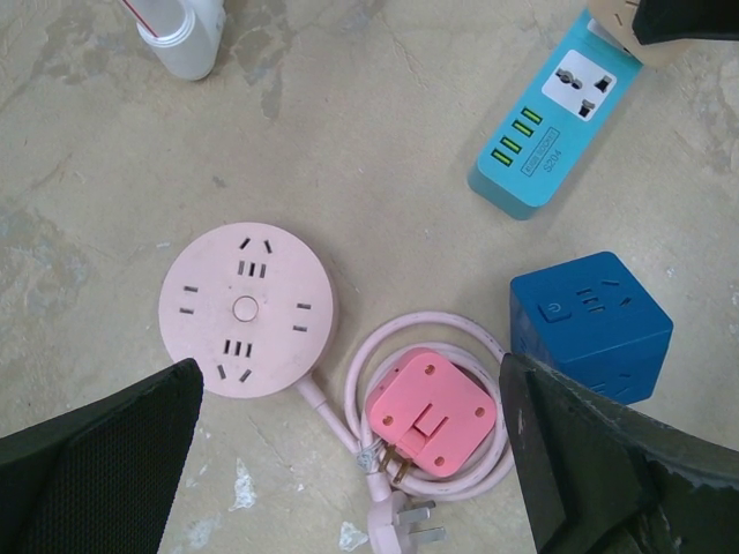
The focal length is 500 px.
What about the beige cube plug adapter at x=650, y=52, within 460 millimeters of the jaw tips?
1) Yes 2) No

1)

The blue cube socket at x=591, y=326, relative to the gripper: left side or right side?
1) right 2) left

1)

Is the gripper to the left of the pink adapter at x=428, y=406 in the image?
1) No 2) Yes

2)

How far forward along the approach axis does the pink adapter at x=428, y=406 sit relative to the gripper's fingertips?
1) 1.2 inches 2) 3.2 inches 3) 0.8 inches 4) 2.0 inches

4)

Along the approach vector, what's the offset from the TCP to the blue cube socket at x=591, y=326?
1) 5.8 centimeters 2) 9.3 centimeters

1)

